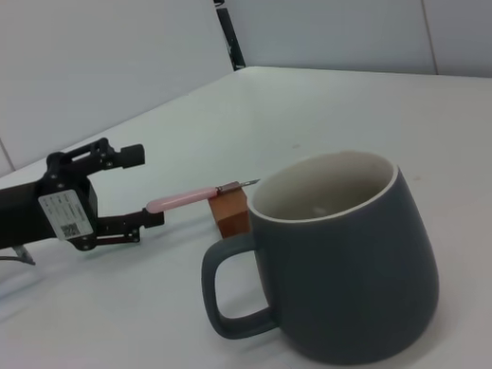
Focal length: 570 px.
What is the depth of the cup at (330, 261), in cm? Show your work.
Real size ~ 12.5 cm
Endpoints: (202, 292), (428, 239)
Size in the image = sqrt((428 - 202)**2 + (292 - 239)**2) = 232 px
Depth = focal length * real size / size in the image = 570 * 12.5 / 232 = 30.7 cm
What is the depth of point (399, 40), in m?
0.700
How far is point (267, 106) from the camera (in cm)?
76.5
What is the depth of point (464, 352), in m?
0.291
